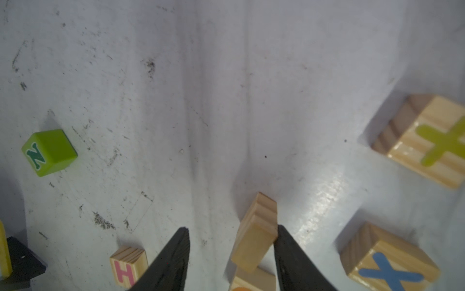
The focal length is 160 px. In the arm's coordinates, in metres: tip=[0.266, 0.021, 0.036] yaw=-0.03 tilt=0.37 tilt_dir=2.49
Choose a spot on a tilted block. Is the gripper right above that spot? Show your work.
Tilted block: pixel (256, 234)
Spot straight below the gripper: (241, 208)
Gap right in the picture ~ 0.016 m
Gap up in the picture ~ 0.007 m (as if seen from straight overhead; perspective puts the point's pixel below the landing spot)
Picture right, in the arm's axes = (cos(yaw), sin(yaw)) = (cos(-0.03), sin(-0.03)) = (1.000, -0.030)
Picture up, in the arm's axes = (-sin(yaw), cos(yaw)) = (0.030, 1.000)
Move = gap right * picture right + gap up * picture up = 0.016 * (1.000, -0.030) + 0.007 * (0.030, 1.000) = (0.016, 0.007) m
Target = tip + move = (0.266, 0.021) + (0.016, 0.007) = (0.282, 0.028) m
Distance to move = sqrt(0.016**2 + 0.007**2) = 0.017 m
Lined up (within 0.02 m)? 0.017 < 0.02, so yes
